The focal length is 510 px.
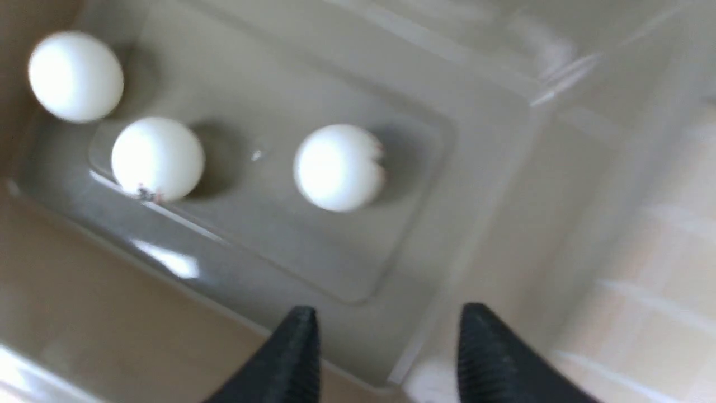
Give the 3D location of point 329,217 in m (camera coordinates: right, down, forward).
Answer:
(-0.020, 0.003, 0.264)

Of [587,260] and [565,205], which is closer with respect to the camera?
[587,260]

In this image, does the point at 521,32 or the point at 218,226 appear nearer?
the point at 521,32

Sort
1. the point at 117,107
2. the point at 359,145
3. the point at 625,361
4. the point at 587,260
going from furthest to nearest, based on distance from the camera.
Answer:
1. the point at 117,107
2. the point at 625,361
3. the point at 359,145
4. the point at 587,260

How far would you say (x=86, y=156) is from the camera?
0.277m

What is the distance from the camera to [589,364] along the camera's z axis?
9.93 inches

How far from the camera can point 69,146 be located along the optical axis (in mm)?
278

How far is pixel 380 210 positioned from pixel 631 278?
0.127 m

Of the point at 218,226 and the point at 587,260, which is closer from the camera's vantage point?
the point at 587,260

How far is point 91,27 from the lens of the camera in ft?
0.914

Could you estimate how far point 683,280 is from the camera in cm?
24.8

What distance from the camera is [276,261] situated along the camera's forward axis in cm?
26.6

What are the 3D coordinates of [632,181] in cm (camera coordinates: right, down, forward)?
(8.3, -0.9, 16.0)

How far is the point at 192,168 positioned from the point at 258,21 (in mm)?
87

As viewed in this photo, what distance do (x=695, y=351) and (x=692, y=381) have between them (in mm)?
15

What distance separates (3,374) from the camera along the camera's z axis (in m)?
0.177

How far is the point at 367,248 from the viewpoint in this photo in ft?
0.859

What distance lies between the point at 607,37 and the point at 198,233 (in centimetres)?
21.3

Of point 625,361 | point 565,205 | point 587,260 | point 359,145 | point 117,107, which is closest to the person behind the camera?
point 587,260

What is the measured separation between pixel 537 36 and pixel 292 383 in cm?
21.3

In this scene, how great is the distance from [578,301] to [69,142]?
26.6cm

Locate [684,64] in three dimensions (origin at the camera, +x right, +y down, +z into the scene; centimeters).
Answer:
(9.7, -4.5, 15.6)

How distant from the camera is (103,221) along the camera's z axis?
0.275 metres
